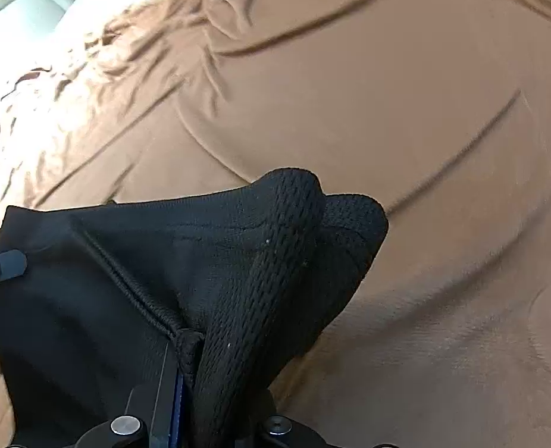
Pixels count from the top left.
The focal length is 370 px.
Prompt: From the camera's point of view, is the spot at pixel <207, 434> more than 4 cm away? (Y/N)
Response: Y

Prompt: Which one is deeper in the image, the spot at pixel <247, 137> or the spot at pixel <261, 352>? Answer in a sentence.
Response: Comparing the spot at pixel <261, 352> with the spot at pixel <247, 137>, the object at greater depth is the spot at pixel <247, 137>.

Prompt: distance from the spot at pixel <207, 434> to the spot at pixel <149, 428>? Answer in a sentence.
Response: distance from the spot at pixel <207, 434> to the spot at pixel <149, 428> is roughly 1.5 cm

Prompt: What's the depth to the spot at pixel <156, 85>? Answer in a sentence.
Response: The image puts the spot at pixel <156, 85> at a depth of 48.7 cm.

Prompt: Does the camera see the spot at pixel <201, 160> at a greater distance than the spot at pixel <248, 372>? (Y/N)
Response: Y

